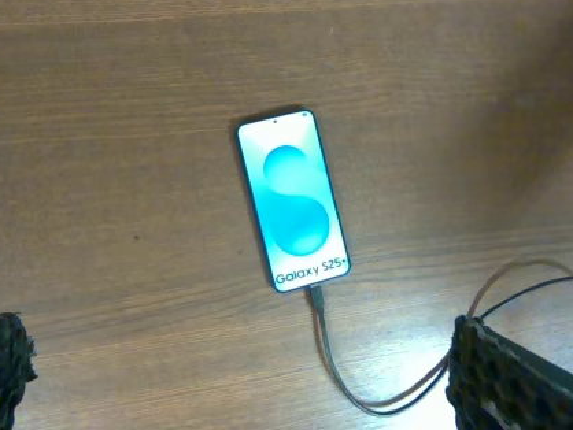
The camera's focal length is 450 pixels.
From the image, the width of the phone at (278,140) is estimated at 74 millimeters.
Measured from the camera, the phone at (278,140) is 406 millimeters away.
